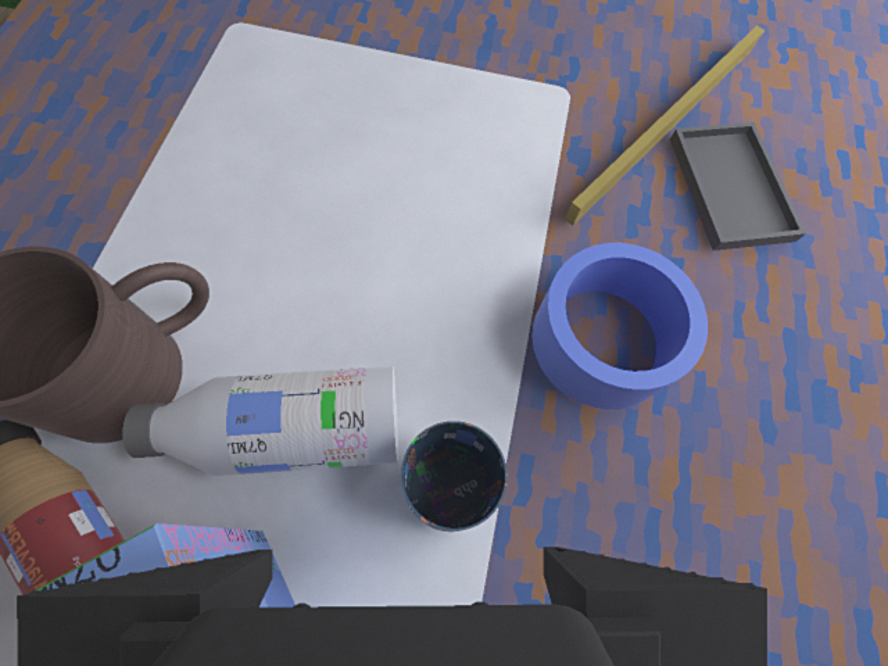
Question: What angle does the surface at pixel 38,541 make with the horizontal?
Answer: 5°.

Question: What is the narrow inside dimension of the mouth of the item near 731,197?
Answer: 6.0 cm.

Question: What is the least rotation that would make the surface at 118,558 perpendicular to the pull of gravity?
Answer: 0°.

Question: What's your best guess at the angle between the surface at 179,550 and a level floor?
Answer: 90°.

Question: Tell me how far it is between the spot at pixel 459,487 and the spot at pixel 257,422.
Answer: 12.5 cm.

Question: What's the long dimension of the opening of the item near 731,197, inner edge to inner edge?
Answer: 10.1 cm.

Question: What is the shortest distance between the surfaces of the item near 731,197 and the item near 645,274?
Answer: 7.1 cm.

